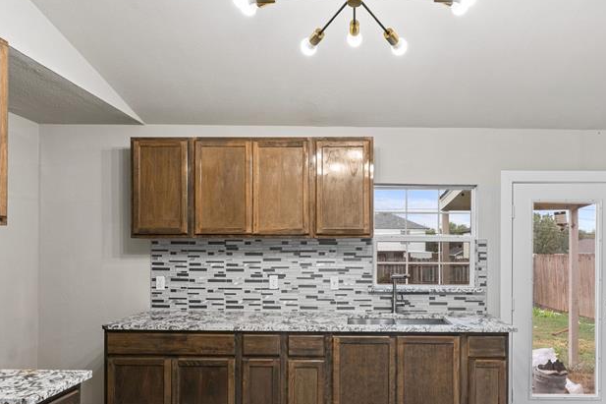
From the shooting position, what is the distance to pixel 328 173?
3.98m

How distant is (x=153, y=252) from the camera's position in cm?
445

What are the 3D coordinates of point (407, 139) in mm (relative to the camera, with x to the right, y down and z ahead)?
(853, -508, 4337)

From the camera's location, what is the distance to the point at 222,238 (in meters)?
4.32

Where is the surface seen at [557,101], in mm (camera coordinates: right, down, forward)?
(1866, -734, 3812)

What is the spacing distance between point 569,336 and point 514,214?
1.09 meters

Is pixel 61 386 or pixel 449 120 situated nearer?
pixel 61 386

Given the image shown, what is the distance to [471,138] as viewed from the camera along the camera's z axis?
14.1 ft

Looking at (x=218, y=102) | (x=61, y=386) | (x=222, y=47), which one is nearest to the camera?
(x=61, y=386)

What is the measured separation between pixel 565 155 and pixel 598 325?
1.41m

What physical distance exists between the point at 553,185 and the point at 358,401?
2.32m

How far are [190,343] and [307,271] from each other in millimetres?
1087

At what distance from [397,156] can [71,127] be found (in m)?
2.61

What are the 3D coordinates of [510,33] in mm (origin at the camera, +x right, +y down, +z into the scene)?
(1233, -994, 3134)

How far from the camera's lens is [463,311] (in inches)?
165

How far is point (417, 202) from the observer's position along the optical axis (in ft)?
14.3

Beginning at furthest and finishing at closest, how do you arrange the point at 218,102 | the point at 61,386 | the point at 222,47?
the point at 218,102
the point at 222,47
the point at 61,386

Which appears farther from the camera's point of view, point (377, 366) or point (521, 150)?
point (521, 150)

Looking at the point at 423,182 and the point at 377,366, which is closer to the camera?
the point at 377,366

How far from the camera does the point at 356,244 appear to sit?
14.1 feet

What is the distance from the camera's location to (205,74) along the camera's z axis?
12.2ft

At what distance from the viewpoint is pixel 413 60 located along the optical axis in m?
3.46

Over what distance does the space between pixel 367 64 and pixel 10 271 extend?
117 inches
